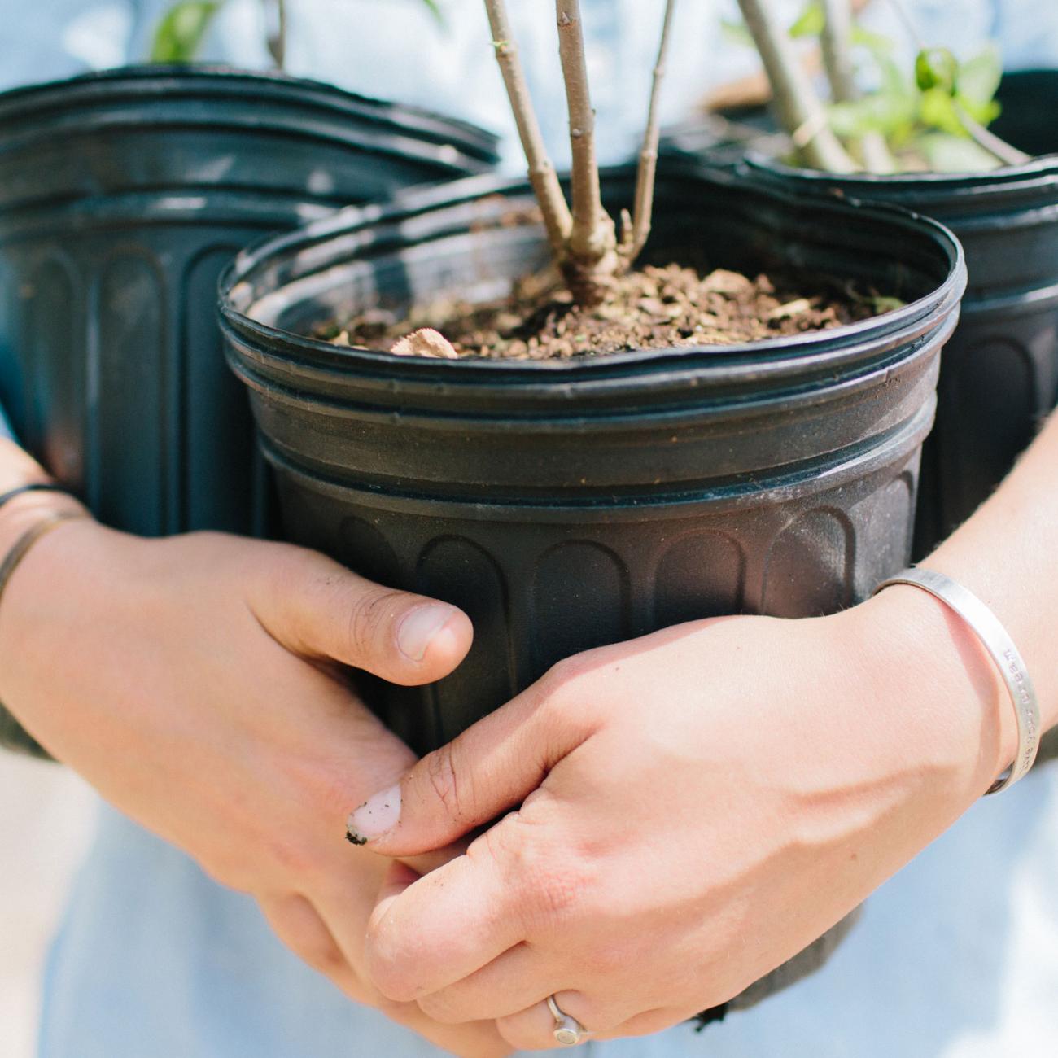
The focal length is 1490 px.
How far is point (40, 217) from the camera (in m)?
0.468
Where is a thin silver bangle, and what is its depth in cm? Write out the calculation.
Location: (998, 655)
Edge pixels: (932, 570), (1033, 761)
Apparent size = √((1033 - 932)² + (761 - 570)²) = 216 px
Real size ≈ 5.3 cm
Depth = focal length × real size / apparent size = 1490 × 5.3 / 216 = 36.6 cm
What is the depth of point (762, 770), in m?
0.346
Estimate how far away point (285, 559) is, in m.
0.394
